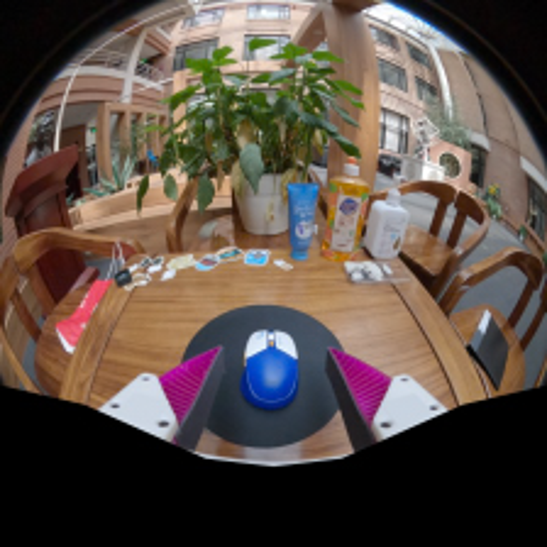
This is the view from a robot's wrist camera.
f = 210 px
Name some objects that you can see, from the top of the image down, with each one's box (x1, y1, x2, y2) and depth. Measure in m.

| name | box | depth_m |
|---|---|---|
| orange liquid bottle | [320, 156, 371, 261] | 0.364 |
| wooden chair | [166, 176, 234, 254] | 1.466 |
| wooden chair | [398, 181, 491, 298] | 0.759 |
| blue tube | [288, 183, 320, 261] | 0.378 |
| white pump bottle | [361, 188, 410, 259] | 0.405 |
| sticker | [217, 247, 244, 261] | 0.474 |
| sticker | [244, 249, 269, 266] | 0.457 |
| sticker | [195, 254, 220, 271] | 0.449 |
| sticker | [166, 254, 198, 271] | 0.448 |
| clear plastic packet | [344, 261, 408, 283] | 0.396 |
| black round mouse pad | [183, 305, 342, 447] | 0.187 |
| blue computer mouse | [239, 330, 298, 410] | 0.195 |

